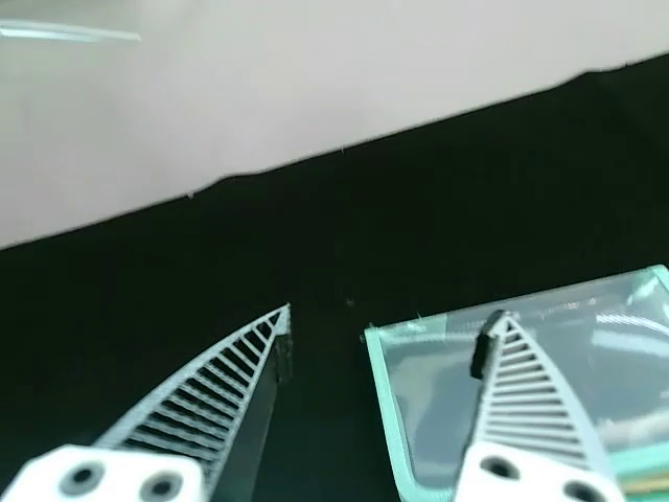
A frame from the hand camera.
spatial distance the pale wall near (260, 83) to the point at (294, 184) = 10.7 cm
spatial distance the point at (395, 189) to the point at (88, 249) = 30.4 cm
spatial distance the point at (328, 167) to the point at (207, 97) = 14.2 cm
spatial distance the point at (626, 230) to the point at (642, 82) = 19.9 cm
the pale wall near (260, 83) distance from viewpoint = 47.9 cm
